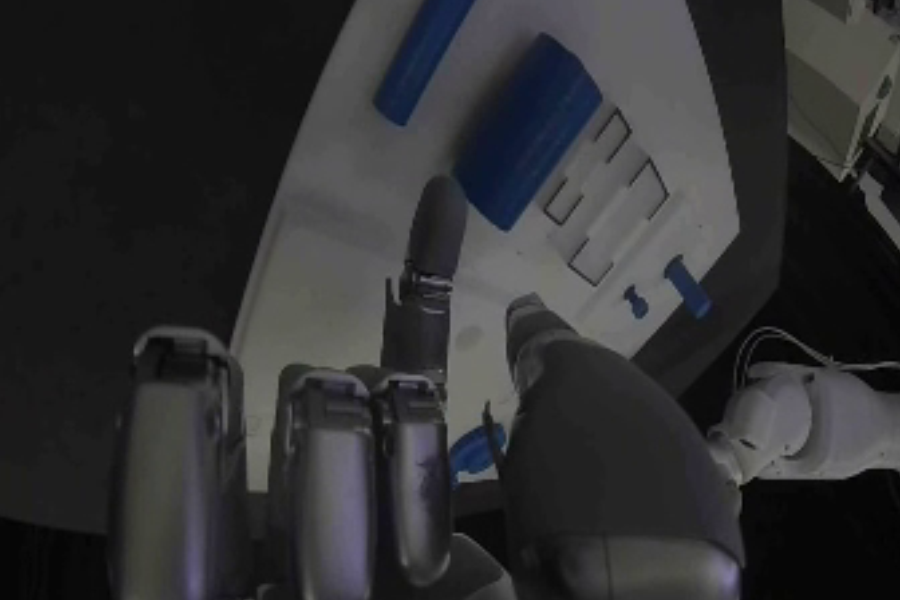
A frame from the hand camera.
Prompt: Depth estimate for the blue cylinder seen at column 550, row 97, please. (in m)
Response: Somewhere near 0.116 meters.

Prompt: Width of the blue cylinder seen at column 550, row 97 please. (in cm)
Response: Looks like 3.1 centimeters.

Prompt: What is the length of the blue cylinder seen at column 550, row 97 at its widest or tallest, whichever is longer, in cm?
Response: Probably 5.9 centimeters.

